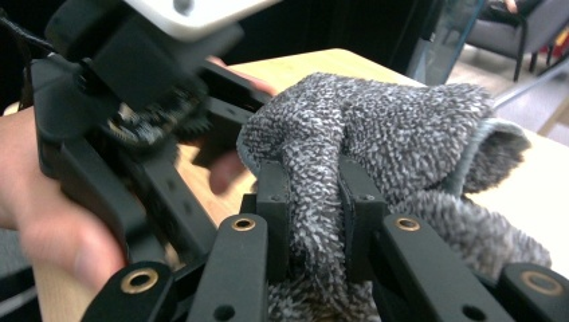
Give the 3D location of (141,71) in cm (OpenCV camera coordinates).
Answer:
(-5.1, -3.2, 10.3)

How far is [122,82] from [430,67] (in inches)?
77.81

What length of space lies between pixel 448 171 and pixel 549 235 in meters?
0.28

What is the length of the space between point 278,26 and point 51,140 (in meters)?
1.28

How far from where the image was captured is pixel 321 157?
0.303 feet

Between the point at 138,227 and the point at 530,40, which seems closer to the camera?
the point at 138,227

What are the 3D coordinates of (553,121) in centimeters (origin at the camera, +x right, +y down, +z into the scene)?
(118.4, -17.2, 127.1)

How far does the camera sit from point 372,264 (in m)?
0.07

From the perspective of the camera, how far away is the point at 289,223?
0.08m

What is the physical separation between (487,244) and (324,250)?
4.8cm

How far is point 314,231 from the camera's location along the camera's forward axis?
8.0 cm

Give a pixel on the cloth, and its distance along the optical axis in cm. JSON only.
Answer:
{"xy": [403, 126], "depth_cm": 9.8}

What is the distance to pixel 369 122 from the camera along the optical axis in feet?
0.34

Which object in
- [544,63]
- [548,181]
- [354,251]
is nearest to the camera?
[354,251]

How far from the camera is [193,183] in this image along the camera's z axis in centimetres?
27.8

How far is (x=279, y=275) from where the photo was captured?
7.9 cm

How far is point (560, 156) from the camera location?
394 millimetres

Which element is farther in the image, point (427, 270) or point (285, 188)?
point (285, 188)
